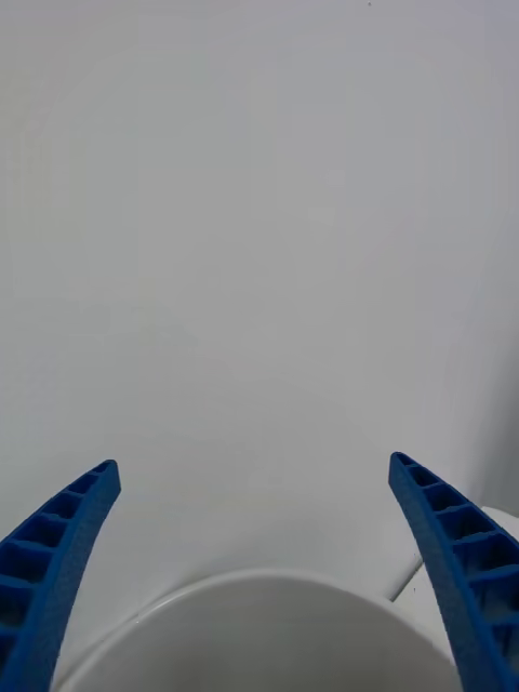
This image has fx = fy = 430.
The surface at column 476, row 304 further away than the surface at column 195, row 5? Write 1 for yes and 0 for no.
1
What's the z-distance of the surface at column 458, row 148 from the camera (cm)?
38.5 centimetres
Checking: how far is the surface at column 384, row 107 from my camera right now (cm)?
30.9 centimetres
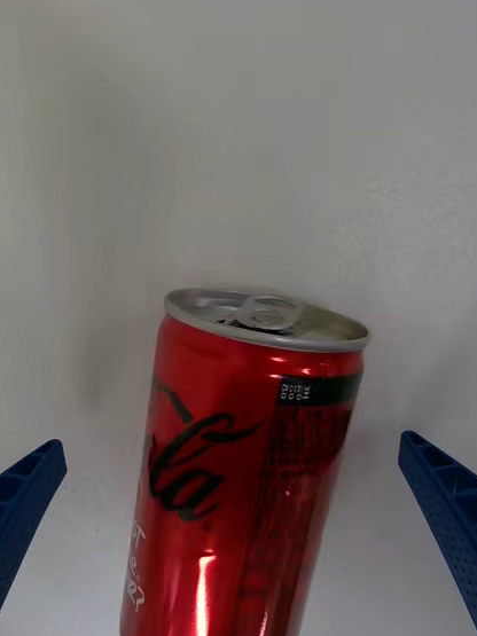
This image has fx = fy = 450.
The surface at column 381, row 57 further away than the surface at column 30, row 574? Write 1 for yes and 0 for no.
0
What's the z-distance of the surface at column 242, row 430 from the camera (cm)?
9.7 centimetres
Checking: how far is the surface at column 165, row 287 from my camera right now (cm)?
14.2 centimetres
